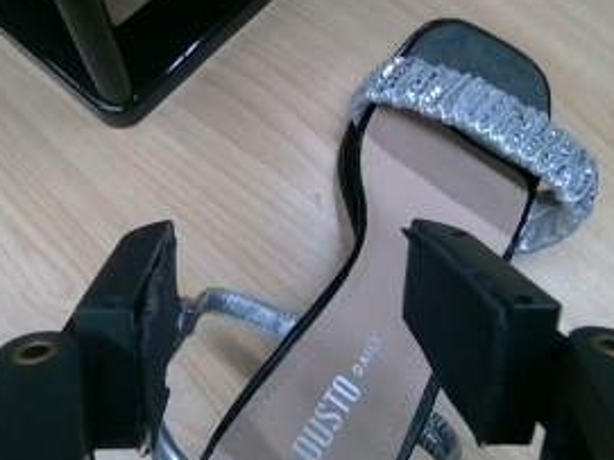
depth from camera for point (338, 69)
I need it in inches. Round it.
Estimated at 10 in.
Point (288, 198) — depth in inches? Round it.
Approximately 9 in.
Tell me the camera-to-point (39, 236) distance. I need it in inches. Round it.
It's roughly 8 in from the lens.
